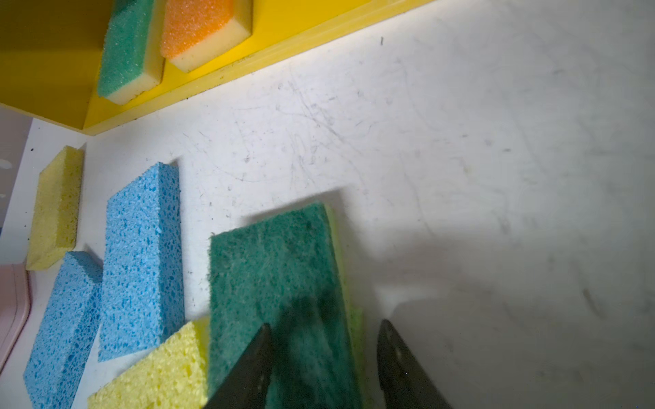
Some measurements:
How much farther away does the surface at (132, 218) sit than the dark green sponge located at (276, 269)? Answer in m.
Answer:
0.077
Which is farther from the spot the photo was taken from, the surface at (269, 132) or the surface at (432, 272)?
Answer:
surface at (269, 132)
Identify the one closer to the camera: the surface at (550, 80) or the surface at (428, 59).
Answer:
surface at (550, 80)
